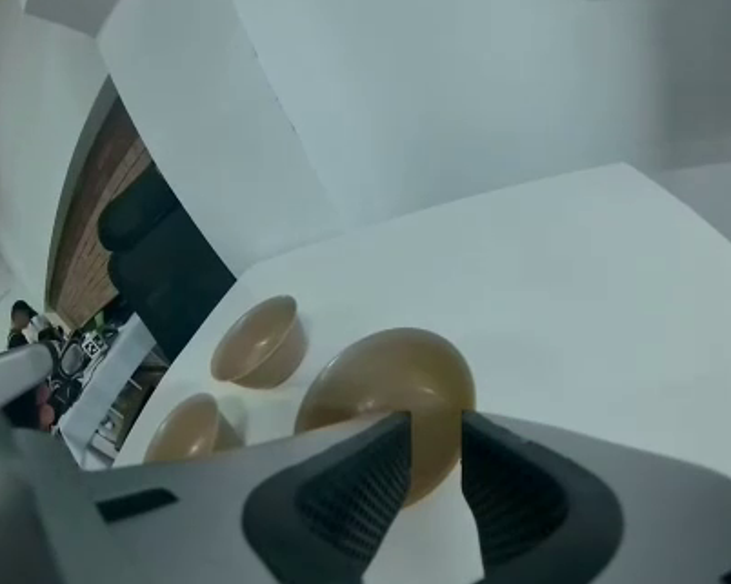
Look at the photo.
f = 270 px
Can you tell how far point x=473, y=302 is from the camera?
24.1 centimeters.
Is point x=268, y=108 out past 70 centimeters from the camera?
No.
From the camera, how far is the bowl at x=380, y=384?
16.6 centimeters.
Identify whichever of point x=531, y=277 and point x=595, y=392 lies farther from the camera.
Point x=531, y=277.
